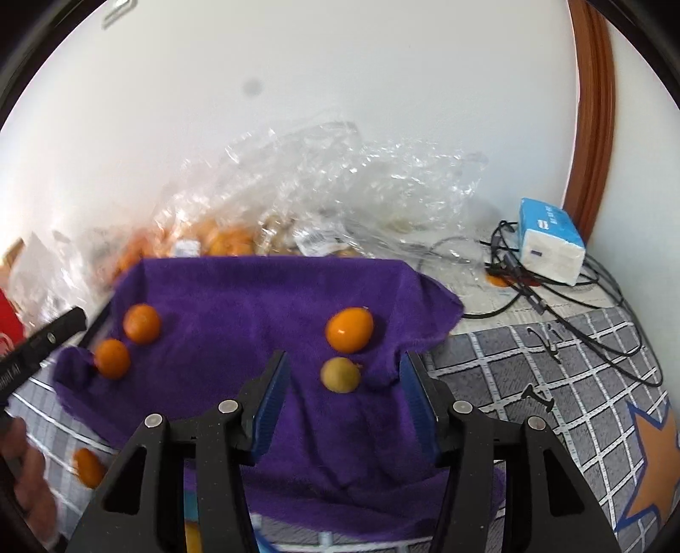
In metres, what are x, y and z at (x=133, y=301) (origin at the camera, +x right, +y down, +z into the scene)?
(-0.248, 0.014, 0.234)

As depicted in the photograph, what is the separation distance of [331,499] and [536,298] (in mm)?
258

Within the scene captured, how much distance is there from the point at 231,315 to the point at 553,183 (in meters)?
0.536

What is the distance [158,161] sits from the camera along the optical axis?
0.304 metres

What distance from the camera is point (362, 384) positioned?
164 millimetres

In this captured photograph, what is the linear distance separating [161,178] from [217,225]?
167 mm

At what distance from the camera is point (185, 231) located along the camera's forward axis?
30.0 centimetres

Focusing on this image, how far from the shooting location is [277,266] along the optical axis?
0.243 meters

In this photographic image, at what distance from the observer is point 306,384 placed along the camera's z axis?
0.573ft

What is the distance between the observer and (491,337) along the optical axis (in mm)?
194

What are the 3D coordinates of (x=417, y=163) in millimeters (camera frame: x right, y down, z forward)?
(79, -135, 251)

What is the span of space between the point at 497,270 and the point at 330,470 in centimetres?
26.5

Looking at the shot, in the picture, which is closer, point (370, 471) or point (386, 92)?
point (370, 471)

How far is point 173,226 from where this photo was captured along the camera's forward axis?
30.1cm

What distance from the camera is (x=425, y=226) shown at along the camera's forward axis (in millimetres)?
304

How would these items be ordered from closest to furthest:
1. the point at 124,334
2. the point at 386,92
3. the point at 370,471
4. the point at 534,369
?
1. the point at 370,471
2. the point at 534,369
3. the point at 124,334
4. the point at 386,92

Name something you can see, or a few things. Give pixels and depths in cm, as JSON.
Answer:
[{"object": "purple fleece towel", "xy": [238, 297], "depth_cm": 24.6}]
